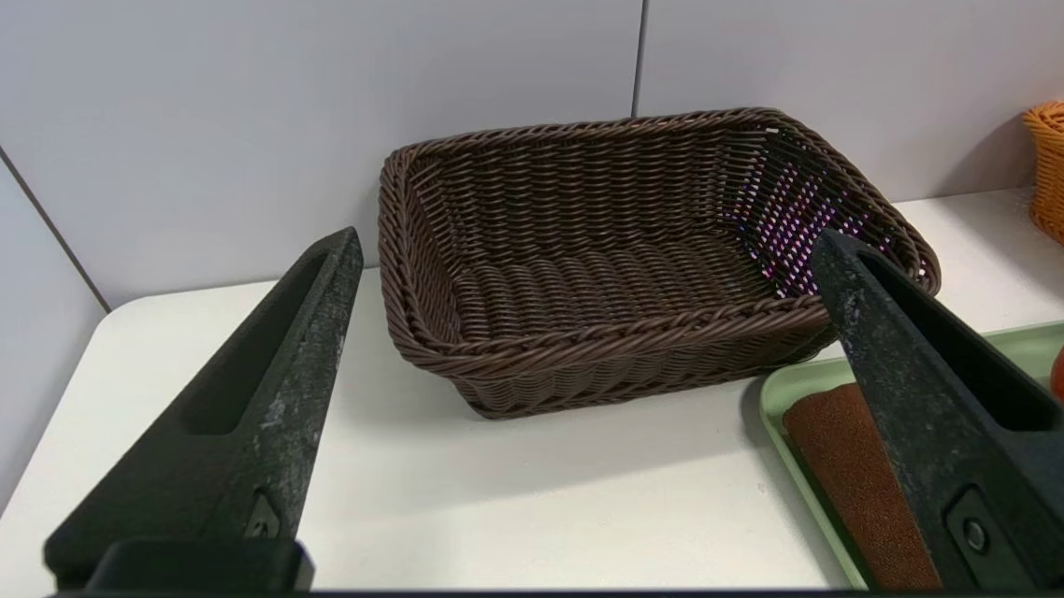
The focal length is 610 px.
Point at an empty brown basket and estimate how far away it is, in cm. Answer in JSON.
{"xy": [640, 258], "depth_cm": 46.6}
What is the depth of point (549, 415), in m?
0.37
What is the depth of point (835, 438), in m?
0.31
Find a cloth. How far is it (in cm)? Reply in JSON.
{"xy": [860, 481], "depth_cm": 29.0}
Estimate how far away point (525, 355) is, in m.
0.28
